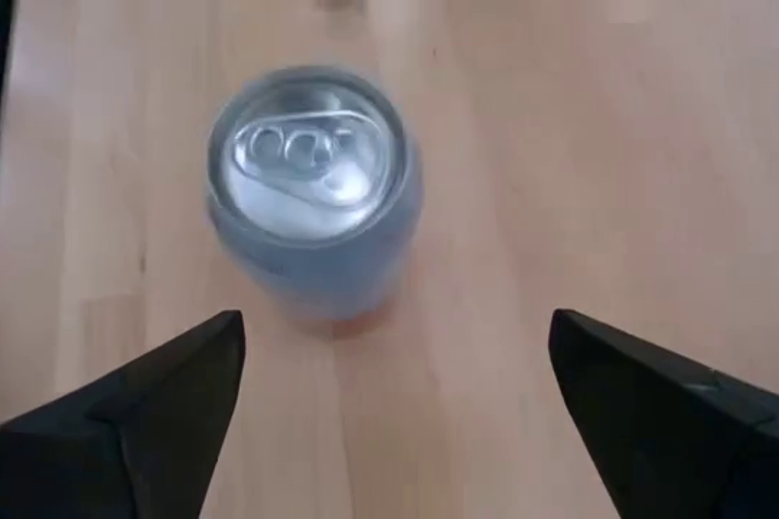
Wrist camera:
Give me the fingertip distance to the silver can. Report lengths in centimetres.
4.9
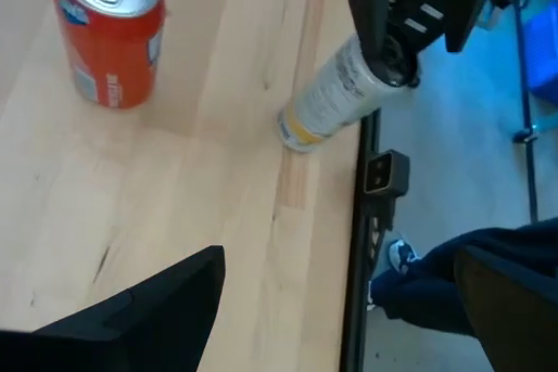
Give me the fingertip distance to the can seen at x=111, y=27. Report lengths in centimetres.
20.6
